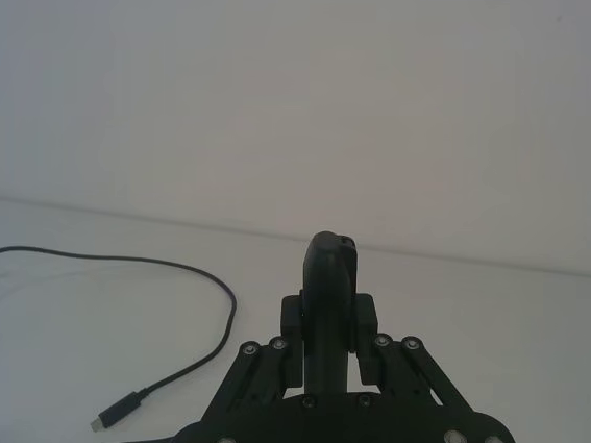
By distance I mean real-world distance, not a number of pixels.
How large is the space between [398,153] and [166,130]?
12.23 inches

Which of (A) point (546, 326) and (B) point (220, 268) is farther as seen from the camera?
(B) point (220, 268)

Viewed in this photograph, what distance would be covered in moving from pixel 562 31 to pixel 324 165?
0.292m

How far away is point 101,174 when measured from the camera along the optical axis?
62.1 cm

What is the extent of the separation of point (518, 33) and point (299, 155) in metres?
0.278

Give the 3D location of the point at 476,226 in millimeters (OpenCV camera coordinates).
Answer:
(237, 7, 526)

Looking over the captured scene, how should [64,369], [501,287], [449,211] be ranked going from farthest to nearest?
1. [449,211]
2. [501,287]
3. [64,369]

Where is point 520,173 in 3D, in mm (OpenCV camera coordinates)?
(270, -58, 481)

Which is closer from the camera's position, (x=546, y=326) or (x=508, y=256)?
(x=546, y=326)

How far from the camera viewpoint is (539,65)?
0.423 metres

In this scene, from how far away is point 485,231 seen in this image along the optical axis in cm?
52.6

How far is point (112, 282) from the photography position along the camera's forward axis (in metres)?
0.435

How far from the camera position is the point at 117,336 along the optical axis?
0.364 m

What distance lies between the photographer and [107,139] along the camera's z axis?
590 millimetres

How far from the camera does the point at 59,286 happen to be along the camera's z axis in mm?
431

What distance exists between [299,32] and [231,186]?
0.221 metres

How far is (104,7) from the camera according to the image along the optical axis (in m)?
0.505

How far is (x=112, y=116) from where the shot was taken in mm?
572

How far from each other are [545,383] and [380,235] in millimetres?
284

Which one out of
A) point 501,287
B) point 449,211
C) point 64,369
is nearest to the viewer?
point 64,369

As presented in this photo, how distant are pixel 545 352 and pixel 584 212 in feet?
0.752

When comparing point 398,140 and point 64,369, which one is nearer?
point 64,369

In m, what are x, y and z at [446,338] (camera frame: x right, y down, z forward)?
(0.136, 0.105, 0.360)
